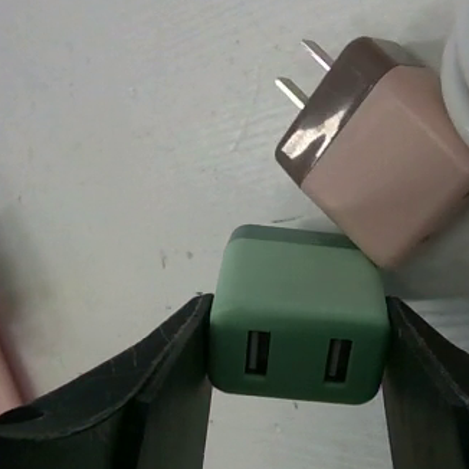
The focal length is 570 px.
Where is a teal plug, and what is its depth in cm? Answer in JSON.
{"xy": [299, 331], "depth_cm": 12.4}
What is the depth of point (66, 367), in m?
0.279
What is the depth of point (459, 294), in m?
0.158
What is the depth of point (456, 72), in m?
0.123
